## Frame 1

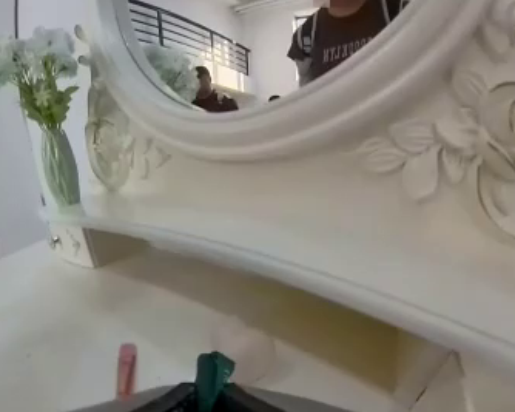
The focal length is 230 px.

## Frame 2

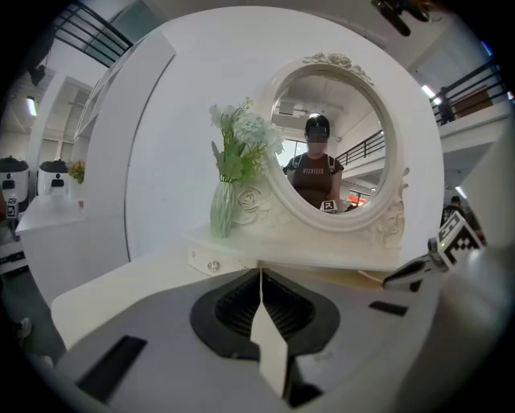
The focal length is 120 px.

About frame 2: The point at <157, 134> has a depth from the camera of 41 cm.
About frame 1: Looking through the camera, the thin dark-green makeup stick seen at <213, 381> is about 8 cm away.
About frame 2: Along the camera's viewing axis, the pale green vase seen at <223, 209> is 25 cm out.
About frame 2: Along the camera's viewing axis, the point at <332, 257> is 25 cm out.
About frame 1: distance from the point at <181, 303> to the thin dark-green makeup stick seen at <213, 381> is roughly 15 cm
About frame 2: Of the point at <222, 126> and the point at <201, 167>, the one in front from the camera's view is the point at <222, 126>.
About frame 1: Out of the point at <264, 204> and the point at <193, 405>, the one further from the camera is the point at <264, 204>.
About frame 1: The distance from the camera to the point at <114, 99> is 31 cm.
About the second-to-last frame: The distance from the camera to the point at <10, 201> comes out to 61 cm.
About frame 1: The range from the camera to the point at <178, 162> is 30 cm.
